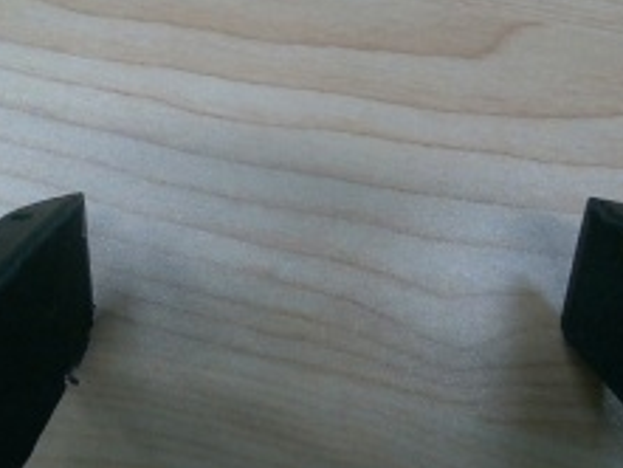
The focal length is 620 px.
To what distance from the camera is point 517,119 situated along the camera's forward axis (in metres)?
0.128

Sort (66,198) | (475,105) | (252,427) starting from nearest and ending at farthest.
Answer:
(66,198) → (252,427) → (475,105)

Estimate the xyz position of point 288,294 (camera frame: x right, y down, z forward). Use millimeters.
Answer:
(-4, 11, 114)

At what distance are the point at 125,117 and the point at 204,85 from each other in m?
0.017

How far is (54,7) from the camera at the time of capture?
5.12 inches

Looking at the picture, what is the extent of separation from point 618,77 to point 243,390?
101 mm

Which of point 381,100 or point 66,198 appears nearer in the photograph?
point 66,198

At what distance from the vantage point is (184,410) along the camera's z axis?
10.8 centimetres

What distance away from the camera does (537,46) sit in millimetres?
135

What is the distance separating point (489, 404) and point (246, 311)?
46mm

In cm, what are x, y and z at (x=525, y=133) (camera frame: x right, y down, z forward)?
(4.3, -2.0, 12.7)

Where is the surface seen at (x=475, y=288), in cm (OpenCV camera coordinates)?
(3.0, 1.0, 11.7)

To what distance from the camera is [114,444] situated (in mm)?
106

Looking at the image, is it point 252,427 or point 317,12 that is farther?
point 317,12

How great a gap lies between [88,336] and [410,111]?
0.246 ft

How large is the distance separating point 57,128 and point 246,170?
0.039 metres

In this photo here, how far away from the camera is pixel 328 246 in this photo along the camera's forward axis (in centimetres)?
11.6

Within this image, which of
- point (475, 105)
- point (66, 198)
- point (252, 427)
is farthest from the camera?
point (475, 105)

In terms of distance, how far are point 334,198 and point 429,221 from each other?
1.8cm

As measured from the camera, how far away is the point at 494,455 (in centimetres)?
10.9

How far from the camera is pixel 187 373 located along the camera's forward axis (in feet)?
0.359

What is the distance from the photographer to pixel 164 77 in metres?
0.124

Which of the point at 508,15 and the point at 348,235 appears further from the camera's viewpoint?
the point at 508,15
